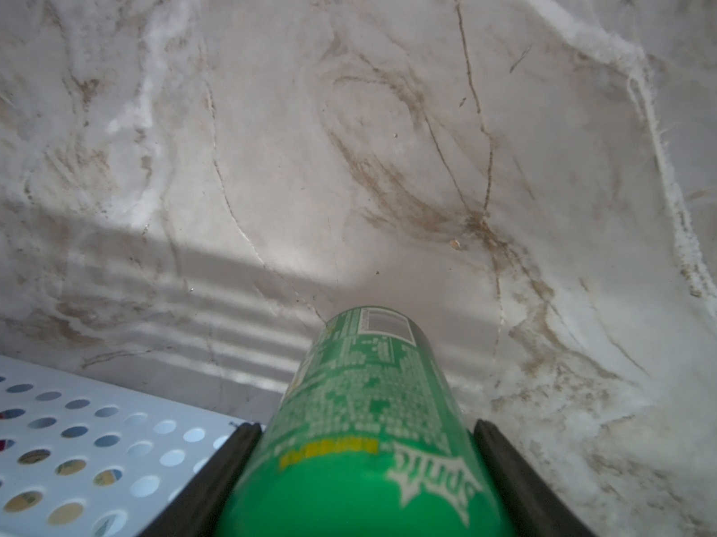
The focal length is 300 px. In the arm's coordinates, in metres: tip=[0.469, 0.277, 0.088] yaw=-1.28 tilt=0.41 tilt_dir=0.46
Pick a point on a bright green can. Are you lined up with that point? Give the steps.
Bright green can: at (327, 457)
Where the gripper would land: (379, 361)
Error right in the image ~ -0.005 m
Error up in the image ~ 0.019 m (measured parallel to the ground, though from here the point appears below the landing spot)
Image right, in the arm's axes = (cos(yaw), sin(yaw)) = (cos(-1.28), sin(-1.28)) = (0.287, -0.958)
Image up, in the arm's axes = (-sin(yaw), cos(yaw)) = (0.958, 0.287)
Move = error right * image right + error up * image up = -0.005 * (0.287, -0.958) + 0.019 * (0.958, 0.287) = (0.017, 0.010) m
Target = tip + move = (0.469, 0.277) + (0.017, 0.010) = (0.486, 0.287) m
Distance to move = sqrt(0.017**2 + 0.010**2) = 0.01972 m
Lined up (within 0.02 m)? 0.01972 < 0.02, so yes
